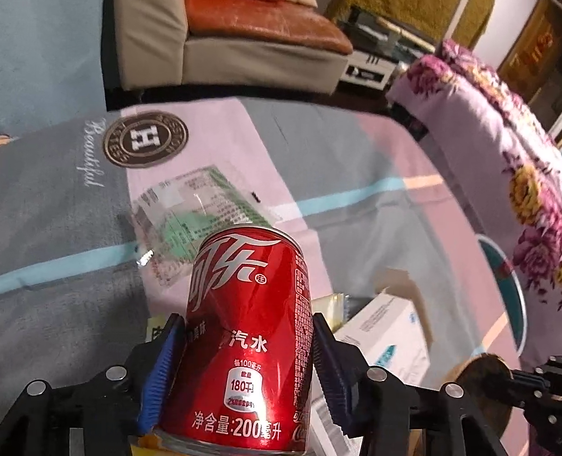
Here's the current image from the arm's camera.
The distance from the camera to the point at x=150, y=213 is 17.1 centimetres.
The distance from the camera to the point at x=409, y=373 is 15.9 centimetres.
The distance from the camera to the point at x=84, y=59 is 45.9 centimetres.
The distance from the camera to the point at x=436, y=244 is 27.7 centimetres.
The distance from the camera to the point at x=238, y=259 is 10.6 centimetres.
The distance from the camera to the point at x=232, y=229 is 11.9 centimetres.
